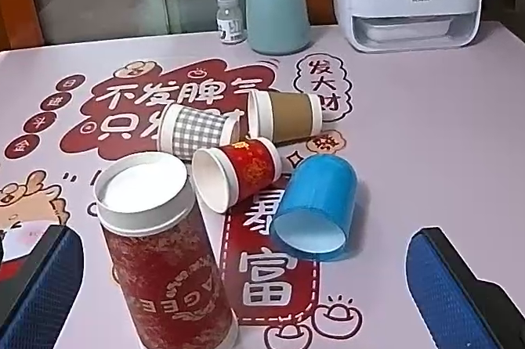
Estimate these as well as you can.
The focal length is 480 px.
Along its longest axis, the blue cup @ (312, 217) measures 10.8 centimeters.
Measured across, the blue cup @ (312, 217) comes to 6.8 centimeters.
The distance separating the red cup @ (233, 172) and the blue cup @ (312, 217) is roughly 10.0 centimeters.
